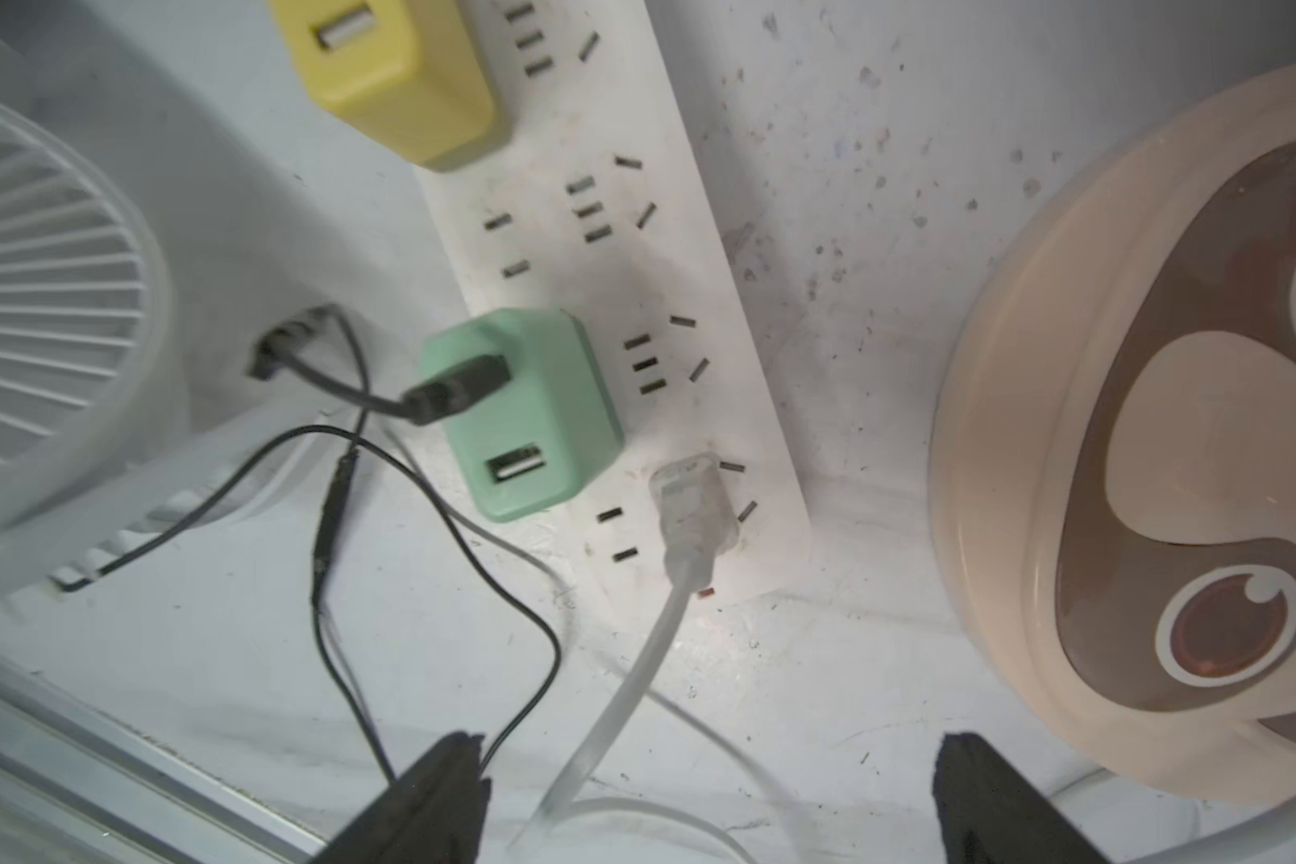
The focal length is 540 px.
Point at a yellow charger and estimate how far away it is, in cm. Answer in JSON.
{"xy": [389, 59], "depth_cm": 10.6}
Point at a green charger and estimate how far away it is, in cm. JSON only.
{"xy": [530, 413], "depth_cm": 11.3}
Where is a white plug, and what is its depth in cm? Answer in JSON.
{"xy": [691, 506], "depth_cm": 14.4}
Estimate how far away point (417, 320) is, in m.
0.183
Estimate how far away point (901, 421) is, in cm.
18.5
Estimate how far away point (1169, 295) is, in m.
0.151
